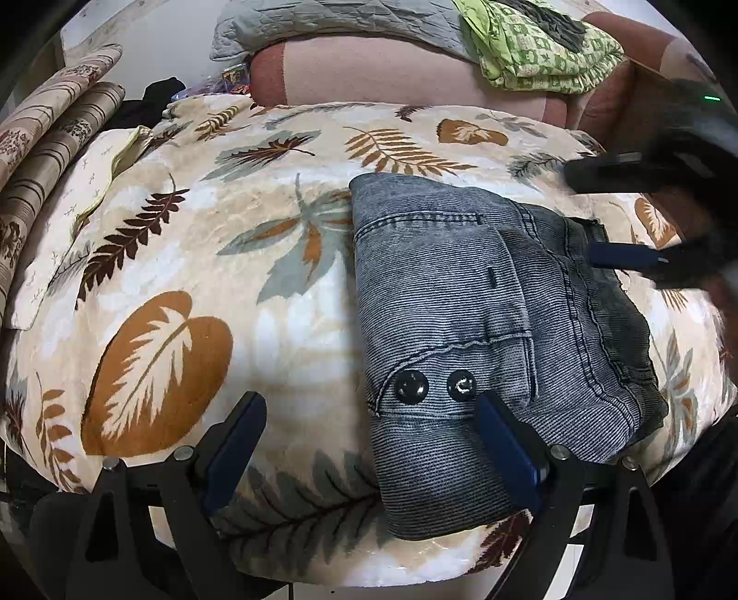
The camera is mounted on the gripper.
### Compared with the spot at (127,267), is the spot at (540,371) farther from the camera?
No.

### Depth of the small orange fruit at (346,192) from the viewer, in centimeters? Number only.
Not visible.

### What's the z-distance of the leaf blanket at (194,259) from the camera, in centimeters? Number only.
20.0

